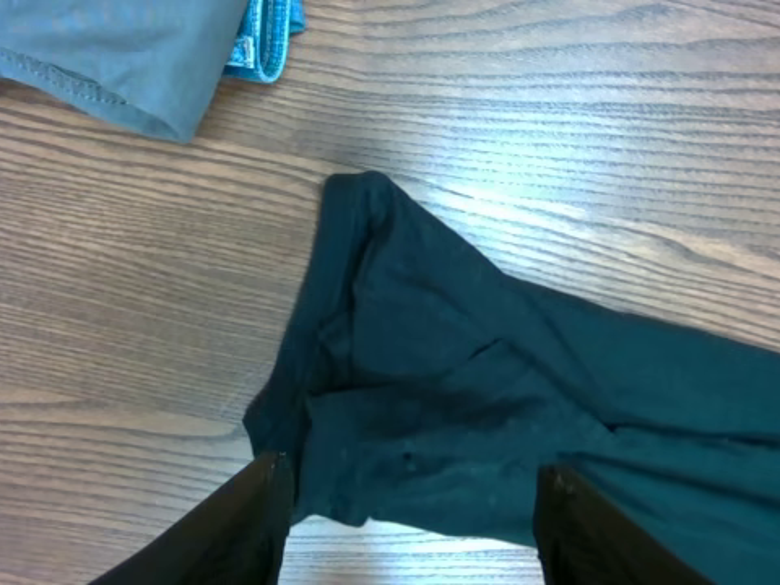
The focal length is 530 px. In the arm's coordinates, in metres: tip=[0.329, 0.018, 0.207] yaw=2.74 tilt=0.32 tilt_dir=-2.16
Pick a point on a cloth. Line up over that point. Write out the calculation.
Cloth: at (460, 379)
Where the gripper would land: (393, 303)
Error right in the image ≈ 0.039 m
Error up in the image ≈ -0.045 m
Image right, in the arm's axes = (cos(yaw), sin(yaw)) = (cos(2.74), sin(2.74)) = (-0.920, 0.391)
Image up, in the arm's axes = (-sin(yaw), cos(yaw)) = (-0.391, -0.920)
Move = error right × image right + error up × image up = 0.039 × (-0.920, 0.391) + (-0.045) × (-0.391, -0.920) = (-0.018, 0.057) m
Goal = tip + move = (0.329, 0.018) + (-0.018, 0.057) = (0.311, 0.075) m
Length of the move = √((-0.018)² + 0.057²) = 0.060 m
Lined up already (within 0.02 m)? 0.060 ≥ 0.02, so no
